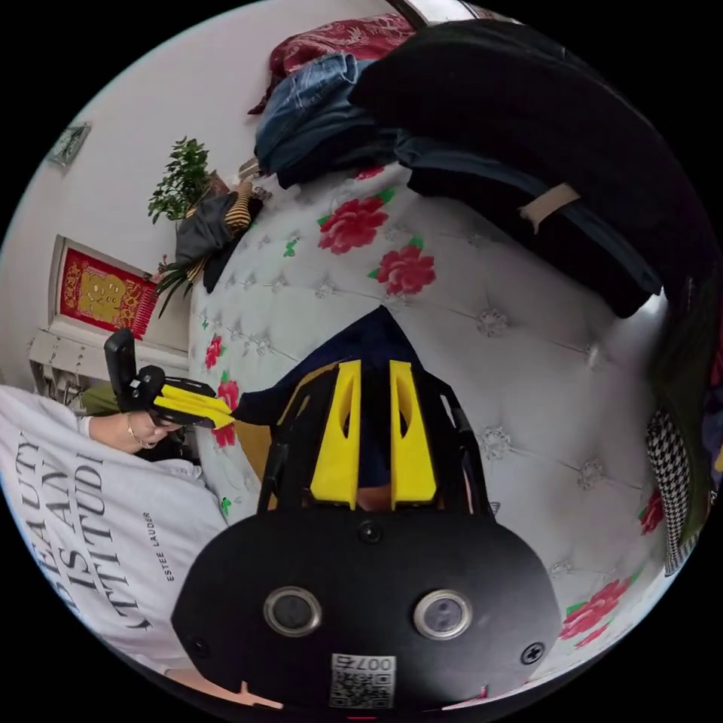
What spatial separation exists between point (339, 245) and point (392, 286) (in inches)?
4.84

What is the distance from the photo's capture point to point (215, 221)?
393mm

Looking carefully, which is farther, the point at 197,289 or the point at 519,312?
the point at 197,289

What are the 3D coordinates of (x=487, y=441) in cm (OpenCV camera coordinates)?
(9.9, 5.8, 14.3)

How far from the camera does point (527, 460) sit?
12.3 centimetres

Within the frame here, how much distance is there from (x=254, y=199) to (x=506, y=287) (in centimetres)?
65.9

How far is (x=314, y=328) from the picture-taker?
0.819 feet

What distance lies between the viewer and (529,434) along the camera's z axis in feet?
0.423

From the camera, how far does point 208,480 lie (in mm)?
281

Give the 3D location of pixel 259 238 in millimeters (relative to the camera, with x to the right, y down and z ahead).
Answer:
(-241, -305, 407)

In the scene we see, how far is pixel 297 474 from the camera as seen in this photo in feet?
0.209

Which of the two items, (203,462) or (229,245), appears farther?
(229,245)

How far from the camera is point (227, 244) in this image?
457 mm

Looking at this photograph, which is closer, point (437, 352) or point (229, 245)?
point (437, 352)

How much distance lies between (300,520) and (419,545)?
0.031 m

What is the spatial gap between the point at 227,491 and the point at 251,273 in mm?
400

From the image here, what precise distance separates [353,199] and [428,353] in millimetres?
307

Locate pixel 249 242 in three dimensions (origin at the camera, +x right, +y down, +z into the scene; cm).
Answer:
(-27.9, -31.3, 42.6)

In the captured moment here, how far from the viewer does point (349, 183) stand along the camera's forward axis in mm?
317

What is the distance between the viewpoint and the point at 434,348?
18.2cm

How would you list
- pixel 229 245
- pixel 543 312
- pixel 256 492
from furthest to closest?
pixel 229 245 → pixel 256 492 → pixel 543 312

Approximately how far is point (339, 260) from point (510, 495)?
0.320 metres

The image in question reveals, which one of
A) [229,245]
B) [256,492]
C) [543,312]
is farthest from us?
[229,245]
